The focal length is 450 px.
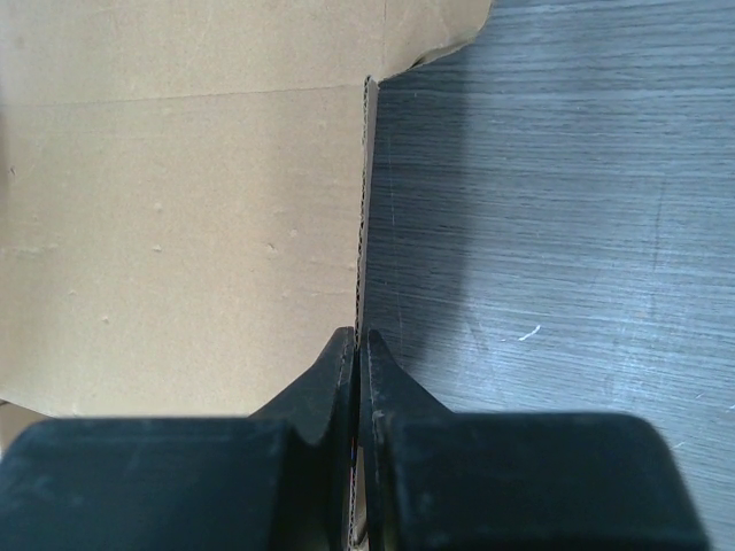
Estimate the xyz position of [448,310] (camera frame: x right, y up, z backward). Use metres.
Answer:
(0.044, -0.015, -0.228)

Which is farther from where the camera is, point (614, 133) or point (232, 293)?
point (232, 293)

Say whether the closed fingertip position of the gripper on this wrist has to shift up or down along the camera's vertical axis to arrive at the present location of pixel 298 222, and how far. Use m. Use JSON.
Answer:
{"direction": "up", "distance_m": 0.047}

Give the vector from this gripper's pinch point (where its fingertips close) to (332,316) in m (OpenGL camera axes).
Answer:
(-0.013, -0.001, -0.085)

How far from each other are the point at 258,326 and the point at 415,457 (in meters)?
0.22

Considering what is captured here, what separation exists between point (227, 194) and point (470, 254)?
127mm

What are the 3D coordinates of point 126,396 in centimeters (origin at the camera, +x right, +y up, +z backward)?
(-15.0, -7.4, -28.7)

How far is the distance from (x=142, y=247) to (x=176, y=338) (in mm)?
56

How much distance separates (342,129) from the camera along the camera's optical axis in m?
0.21

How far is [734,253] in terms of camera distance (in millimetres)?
179

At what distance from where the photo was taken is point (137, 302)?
0.874 feet

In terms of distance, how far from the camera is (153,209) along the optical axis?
0.813 feet

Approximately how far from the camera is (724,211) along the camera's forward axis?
6.97 inches

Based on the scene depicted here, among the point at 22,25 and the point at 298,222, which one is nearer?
the point at 298,222

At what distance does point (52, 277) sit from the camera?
282 mm

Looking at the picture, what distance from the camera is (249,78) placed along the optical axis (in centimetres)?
21.5

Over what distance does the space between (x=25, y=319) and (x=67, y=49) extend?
6.99 inches

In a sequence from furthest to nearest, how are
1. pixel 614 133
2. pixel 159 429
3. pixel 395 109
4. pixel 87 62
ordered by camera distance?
pixel 87 62
pixel 395 109
pixel 614 133
pixel 159 429

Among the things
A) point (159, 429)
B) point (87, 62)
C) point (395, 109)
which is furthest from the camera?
point (87, 62)

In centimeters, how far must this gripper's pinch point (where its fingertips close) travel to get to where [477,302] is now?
9.4

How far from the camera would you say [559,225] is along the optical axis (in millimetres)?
200

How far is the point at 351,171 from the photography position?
0.22 m

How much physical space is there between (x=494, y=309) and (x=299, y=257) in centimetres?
10.1

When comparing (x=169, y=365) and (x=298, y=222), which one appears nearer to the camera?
(x=298, y=222)

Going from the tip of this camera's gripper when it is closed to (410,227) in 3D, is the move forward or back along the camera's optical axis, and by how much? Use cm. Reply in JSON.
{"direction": "forward", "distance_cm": 7.5}

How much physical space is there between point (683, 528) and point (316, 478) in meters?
0.04

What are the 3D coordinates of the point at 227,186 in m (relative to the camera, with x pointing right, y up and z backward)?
(-0.069, 0.049, -0.233)
